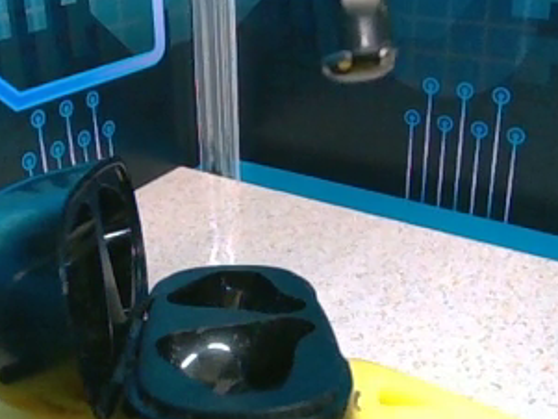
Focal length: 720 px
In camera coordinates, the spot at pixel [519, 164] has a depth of 0.745 m.
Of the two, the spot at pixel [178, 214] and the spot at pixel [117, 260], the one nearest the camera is the spot at pixel [117, 260].
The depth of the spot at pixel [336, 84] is 0.827 m.
